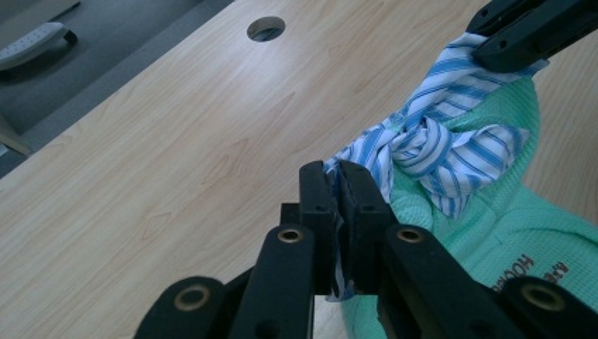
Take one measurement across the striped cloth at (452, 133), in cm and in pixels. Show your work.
True size ≈ 4.8 cm
Edges: (413, 92), (496, 179)
Apparent size = sqrt((496 - 413)^2 + (179 - 92)^2) = 120 px
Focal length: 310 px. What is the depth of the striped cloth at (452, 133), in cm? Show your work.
Depth = focal length * true size / apparent size = 310 * 4.8 / 120 = 12.4 cm
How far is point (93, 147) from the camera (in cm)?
32.5
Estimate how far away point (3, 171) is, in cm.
100.7
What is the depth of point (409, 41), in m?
0.34
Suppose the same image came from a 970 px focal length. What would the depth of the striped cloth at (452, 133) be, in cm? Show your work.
Depth = focal length * true size / apparent size = 970 * 4.8 / 120 = 38.8 cm
